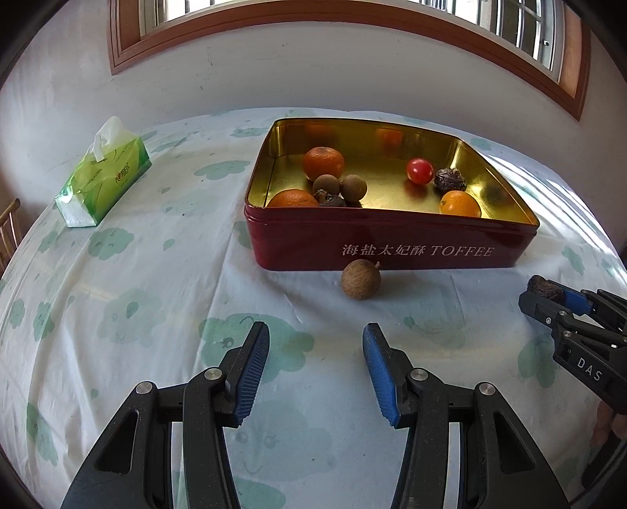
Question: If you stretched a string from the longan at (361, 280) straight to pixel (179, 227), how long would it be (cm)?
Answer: 16.3 cm

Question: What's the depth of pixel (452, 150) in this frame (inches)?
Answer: 10.0 in

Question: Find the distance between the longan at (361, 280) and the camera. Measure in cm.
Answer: 13.6 cm

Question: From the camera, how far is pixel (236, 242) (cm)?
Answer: 17.9 cm

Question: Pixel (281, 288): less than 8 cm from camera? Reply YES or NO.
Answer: NO

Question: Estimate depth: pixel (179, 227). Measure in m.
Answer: 0.190 m

